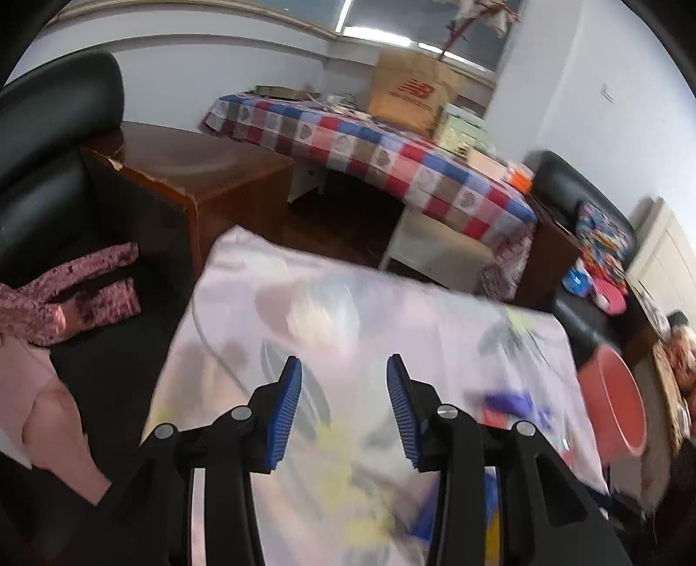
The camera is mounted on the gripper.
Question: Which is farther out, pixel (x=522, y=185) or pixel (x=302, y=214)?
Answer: Pixel (x=302, y=214).

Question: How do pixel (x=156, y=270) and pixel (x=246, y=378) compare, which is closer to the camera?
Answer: Pixel (x=246, y=378).

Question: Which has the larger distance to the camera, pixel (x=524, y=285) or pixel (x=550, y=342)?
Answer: Pixel (x=524, y=285).

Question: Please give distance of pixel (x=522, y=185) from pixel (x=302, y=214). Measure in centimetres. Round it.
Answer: Approx. 103 cm.

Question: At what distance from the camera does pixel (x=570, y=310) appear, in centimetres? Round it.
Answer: Approx. 72 cm.

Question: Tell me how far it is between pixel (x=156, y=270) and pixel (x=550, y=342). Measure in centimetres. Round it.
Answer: Approx. 62 cm.

